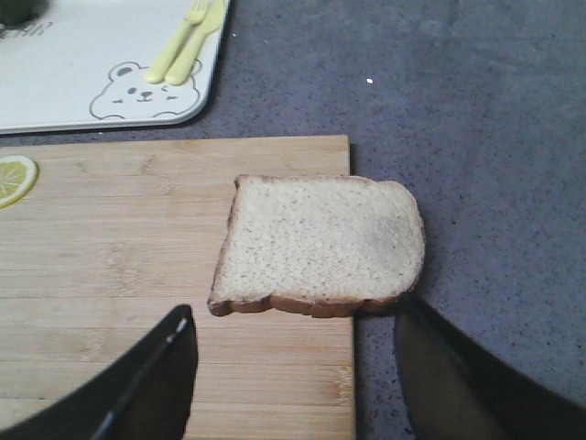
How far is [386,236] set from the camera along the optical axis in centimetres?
30.5

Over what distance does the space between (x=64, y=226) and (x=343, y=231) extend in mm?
222

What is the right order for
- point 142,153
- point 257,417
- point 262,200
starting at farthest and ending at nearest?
point 142,153
point 262,200
point 257,417

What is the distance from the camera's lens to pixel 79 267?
33.7 cm

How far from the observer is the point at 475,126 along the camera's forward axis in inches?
15.69

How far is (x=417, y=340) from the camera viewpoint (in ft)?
0.315

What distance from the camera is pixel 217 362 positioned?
0.931ft

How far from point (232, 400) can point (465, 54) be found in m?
0.391

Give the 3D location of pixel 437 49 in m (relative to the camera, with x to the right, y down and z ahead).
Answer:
(0.152, -0.166, 0.470)

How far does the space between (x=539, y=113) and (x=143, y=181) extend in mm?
348

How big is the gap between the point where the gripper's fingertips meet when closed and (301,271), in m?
0.180

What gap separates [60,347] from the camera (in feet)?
0.986

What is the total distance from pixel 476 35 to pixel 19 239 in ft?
1.545

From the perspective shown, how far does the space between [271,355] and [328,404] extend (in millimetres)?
45

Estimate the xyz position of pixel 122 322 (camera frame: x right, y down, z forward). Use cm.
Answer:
(-11.4, 7.6, 30.7)

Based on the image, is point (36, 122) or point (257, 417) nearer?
point (257, 417)

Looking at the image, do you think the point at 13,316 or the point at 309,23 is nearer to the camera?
the point at 13,316

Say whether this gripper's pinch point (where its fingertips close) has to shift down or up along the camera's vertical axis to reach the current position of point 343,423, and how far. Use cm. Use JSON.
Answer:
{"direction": "down", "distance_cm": 8.8}

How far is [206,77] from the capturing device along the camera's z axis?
0.475 metres

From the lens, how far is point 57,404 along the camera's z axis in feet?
0.238

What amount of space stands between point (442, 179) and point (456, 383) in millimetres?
311

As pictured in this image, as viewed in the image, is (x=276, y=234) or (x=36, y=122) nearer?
(x=276, y=234)

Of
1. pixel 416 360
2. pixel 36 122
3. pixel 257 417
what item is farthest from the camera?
pixel 36 122

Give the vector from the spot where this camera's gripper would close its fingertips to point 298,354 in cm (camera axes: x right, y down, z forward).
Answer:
(0.2, 5.8, 16.5)

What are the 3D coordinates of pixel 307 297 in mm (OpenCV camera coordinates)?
(11, 56, 285)

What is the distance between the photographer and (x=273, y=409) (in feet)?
0.864

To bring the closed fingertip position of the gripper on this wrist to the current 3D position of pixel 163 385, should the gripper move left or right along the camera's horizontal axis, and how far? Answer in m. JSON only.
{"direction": "left", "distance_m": 0.027}
